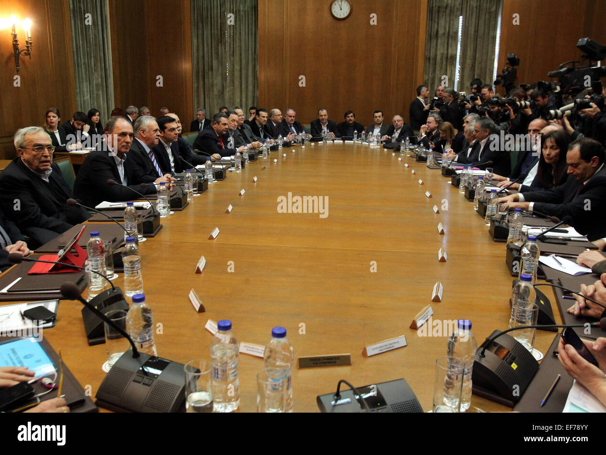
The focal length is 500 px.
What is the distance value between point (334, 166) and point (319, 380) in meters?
3.89

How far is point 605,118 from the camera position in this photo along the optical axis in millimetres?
3659

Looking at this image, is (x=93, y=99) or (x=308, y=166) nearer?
(x=308, y=166)

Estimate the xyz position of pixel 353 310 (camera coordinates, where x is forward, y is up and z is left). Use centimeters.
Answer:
(171, -29, -17)

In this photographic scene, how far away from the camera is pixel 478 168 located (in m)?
5.19

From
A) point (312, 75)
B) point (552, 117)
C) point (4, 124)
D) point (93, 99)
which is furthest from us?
point (312, 75)

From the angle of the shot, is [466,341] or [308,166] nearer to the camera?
[466,341]

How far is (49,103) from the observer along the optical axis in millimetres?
6522

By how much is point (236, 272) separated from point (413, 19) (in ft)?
27.8

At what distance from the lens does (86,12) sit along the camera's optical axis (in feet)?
23.7

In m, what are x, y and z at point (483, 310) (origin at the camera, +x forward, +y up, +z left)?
(1.72, -0.29, -0.63)

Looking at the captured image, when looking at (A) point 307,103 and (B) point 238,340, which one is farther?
(A) point 307,103

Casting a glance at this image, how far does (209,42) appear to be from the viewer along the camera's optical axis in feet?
31.8

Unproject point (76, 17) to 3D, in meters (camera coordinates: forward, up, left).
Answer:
(7.07, 2.99, 3.23)

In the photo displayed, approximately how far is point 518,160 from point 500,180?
49 cm

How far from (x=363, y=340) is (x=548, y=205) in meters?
2.20

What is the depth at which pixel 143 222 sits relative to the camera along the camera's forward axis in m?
2.49

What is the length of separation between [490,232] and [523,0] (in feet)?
23.8

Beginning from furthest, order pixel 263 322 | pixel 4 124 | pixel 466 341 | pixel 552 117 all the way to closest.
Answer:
pixel 4 124, pixel 552 117, pixel 263 322, pixel 466 341

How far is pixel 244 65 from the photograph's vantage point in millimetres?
9765

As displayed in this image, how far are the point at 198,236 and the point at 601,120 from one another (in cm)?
311

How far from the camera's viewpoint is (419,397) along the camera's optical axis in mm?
1215

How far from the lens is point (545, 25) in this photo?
8.22 metres
